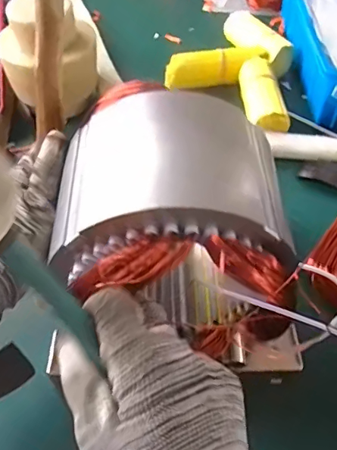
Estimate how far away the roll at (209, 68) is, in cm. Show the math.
Edges: (164, 70), (266, 58)
Real span ≈ 13.3 cm
Span in the image = √((266 - 164)² + (70 - 58)²) = 103 px
Focal length ≈ 480 px
Distance = focal length × real span / span in the image = 480 × 13.3 / 103 = 62.0 cm
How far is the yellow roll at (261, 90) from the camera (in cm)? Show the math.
Edges: (254, 56), (279, 132)
Real span ≈ 9.7 cm
Span in the image = √((279 - 254)² + (132 - 56)²) = 80 px
Distance = focal length × real span / span in the image = 480 × 9.7 / 80 = 58.2 cm
